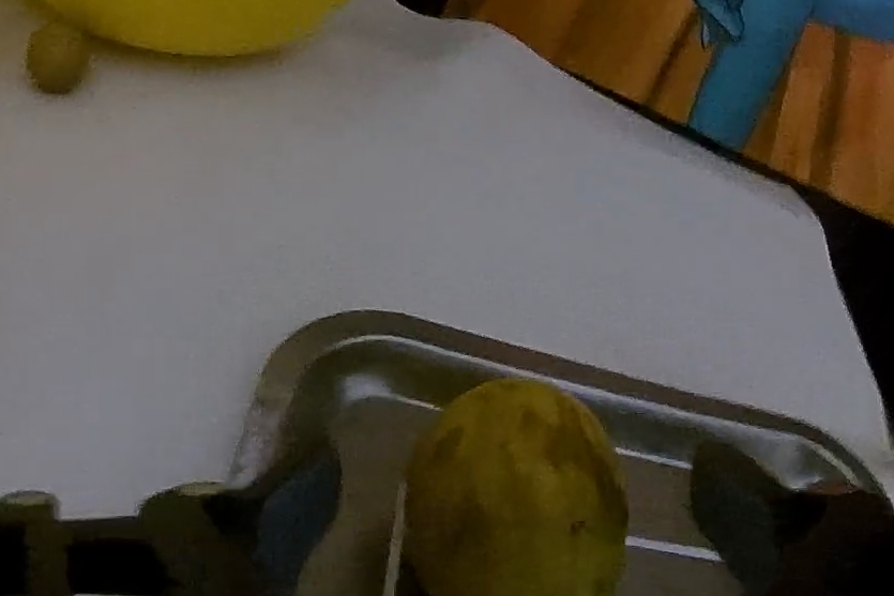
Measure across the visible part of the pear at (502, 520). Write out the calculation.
Actual span: about 4.9 cm
Edges: (405, 517), (628, 526)
Span in the image = sqrt((628 - 405)^2 + (526 - 517)^2) = 223 px
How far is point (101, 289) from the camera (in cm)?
21.0
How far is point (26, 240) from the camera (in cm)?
20.9
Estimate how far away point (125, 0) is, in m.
0.266
